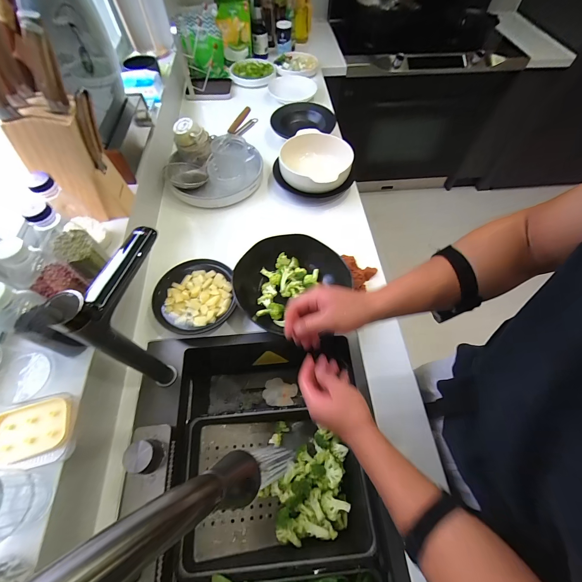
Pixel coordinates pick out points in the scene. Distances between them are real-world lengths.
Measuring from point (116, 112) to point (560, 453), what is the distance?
1073 millimetres

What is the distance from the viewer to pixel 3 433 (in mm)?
409

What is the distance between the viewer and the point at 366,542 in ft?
1.620

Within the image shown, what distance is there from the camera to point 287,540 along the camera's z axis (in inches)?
20.20

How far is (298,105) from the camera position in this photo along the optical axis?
102.8 centimetres

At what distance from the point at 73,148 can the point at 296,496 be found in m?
0.770

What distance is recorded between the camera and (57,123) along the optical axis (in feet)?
1.475

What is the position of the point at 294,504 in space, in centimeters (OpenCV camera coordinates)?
(0.7, 42.3, 55.0)

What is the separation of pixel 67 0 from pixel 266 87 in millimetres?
695

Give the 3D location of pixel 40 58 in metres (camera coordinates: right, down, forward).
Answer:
(-0.355, -0.330, 0.394)

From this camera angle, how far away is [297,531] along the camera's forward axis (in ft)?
1.710

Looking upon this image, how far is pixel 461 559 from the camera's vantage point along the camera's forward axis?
0.875ft

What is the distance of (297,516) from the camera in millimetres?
541

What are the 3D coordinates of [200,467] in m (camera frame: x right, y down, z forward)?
(-0.185, 0.361, 0.569)

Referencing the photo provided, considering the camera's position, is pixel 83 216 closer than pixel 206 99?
Yes

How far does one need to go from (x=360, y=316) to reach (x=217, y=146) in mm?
752

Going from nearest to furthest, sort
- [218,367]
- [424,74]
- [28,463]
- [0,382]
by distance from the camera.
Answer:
[28,463], [0,382], [218,367], [424,74]

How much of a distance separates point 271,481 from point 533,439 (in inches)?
18.11

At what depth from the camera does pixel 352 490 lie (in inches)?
22.80

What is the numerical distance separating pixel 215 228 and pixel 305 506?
2.423 feet

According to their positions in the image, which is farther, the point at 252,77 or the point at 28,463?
the point at 252,77

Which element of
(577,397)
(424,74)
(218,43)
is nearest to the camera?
(577,397)
